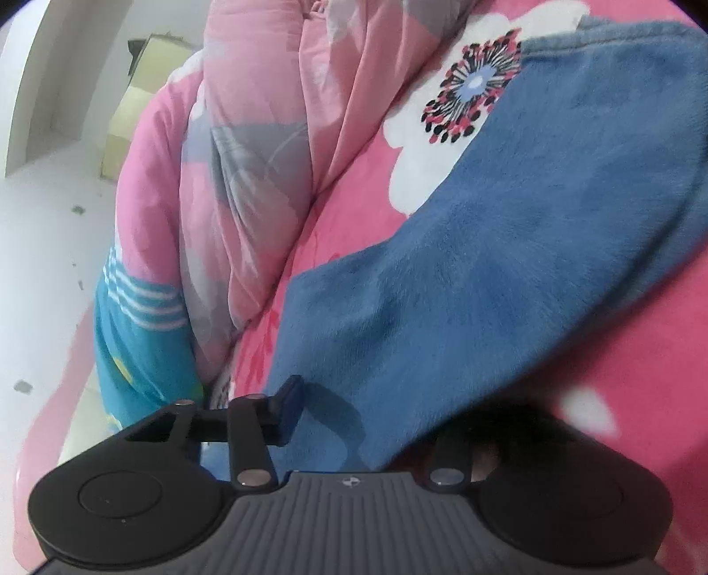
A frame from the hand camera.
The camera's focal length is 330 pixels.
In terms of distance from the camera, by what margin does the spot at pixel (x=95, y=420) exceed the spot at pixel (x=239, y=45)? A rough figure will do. 520 mm
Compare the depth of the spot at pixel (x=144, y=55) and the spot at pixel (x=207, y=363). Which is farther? The spot at pixel (x=144, y=55)
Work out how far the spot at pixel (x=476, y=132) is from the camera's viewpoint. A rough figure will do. 186 mm
